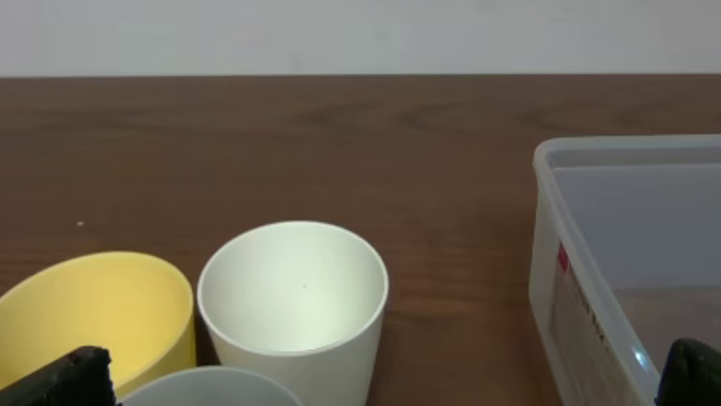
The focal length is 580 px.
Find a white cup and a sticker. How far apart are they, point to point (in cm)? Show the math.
White cup: pixel (291, 295), depth ≈ 27.8 cm
Sticker: pixel (596, 378), depth ≈ 22.3 cm
Gap across the image ≈ 12.9 cm
Depth gap = 27.8 − 22.3 = 5.5 cm
Total distance = √(gap across the image² + depth gap²) = √(12.9² + 5.5²) = 14.0 cm
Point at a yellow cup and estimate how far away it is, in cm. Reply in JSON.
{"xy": [108, 300], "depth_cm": 25.2}
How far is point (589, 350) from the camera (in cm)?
22.9
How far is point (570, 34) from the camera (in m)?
0.582
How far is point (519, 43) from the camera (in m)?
0.587
